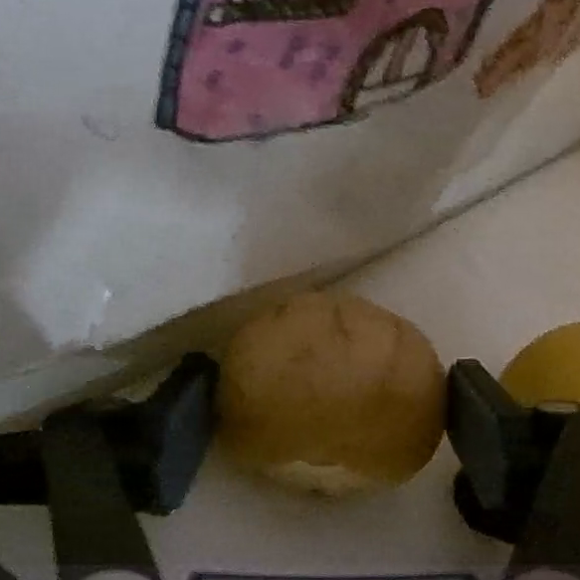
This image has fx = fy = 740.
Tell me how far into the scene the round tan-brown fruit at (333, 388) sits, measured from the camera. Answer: 13.1 cm
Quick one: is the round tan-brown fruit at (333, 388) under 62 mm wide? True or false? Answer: true
